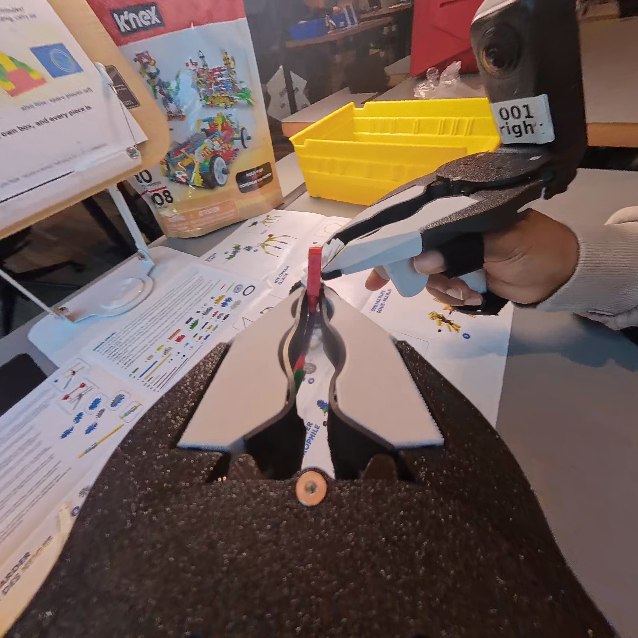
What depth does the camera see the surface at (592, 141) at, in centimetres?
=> 42.2 centimetres.
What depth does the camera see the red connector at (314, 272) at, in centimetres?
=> 12.8 centimetres.
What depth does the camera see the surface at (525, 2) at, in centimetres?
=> 12.6 centimetres.
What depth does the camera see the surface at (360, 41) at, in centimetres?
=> 285.8 centimetres.
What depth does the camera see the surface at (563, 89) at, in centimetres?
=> 14.9 centimetres.
